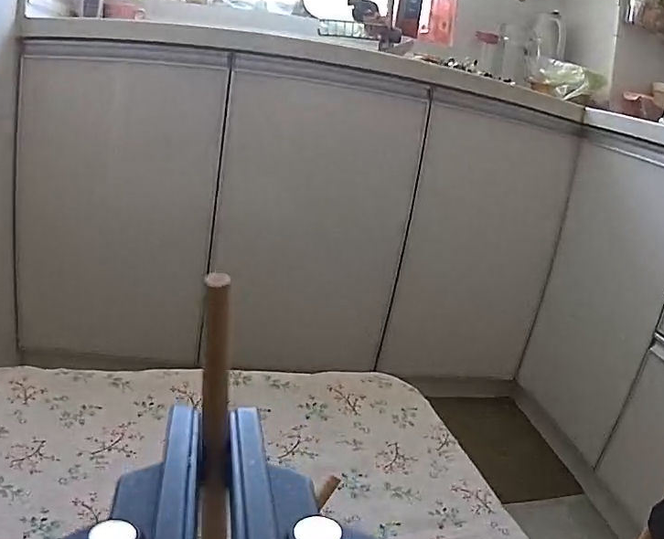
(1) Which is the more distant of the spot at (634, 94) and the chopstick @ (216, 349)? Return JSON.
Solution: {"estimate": "spot at (634, 94)"}
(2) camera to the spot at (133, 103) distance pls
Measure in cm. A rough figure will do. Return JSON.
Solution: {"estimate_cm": 94}
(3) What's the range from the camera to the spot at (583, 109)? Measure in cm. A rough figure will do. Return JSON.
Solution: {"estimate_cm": 115}
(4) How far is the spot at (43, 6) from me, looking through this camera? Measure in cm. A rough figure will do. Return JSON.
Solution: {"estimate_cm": 92}
